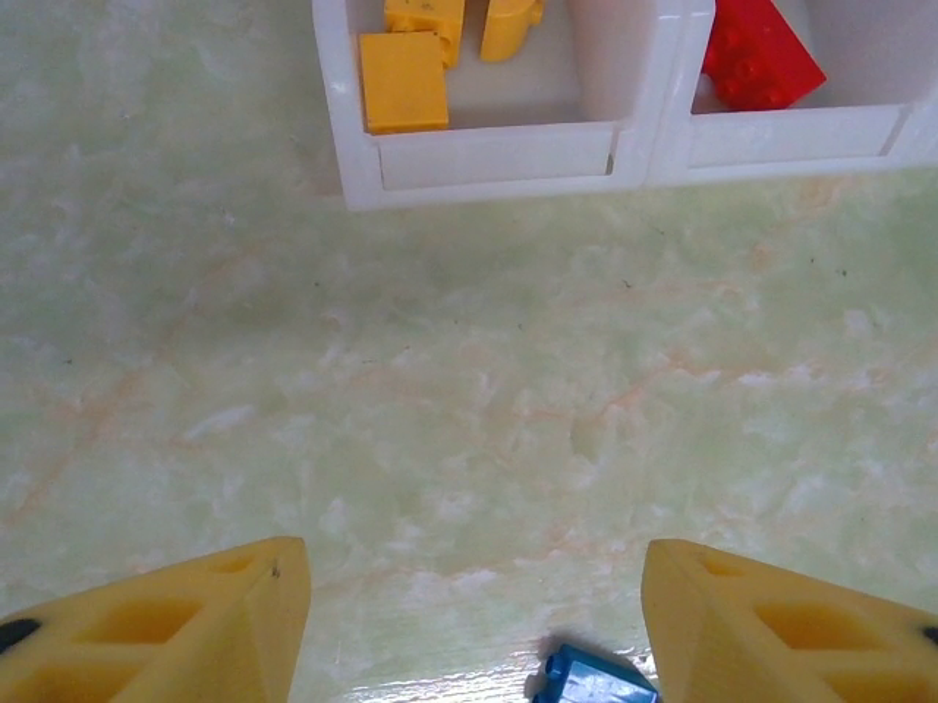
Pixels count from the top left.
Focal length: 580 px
<question>To close the gap between the orange-yellow plastic brick at 402,66 and the blue lego at 581,677 by moving only the orange-yellow plastic brick at 402,66, which way should the arm slide it in the image, left or right?</question>
<answer>Right</answer>
<question>To slide the blue lego at 581,677 toward the red lego at 756,65, which way should I push it, left or right, from the camera's view?</question>
<answer>Right</answer>
<question>If the robot turns its camera a little to the left, does the red lego at 756,65 move toward the middle of the view?</question>
<answer>No</answer>
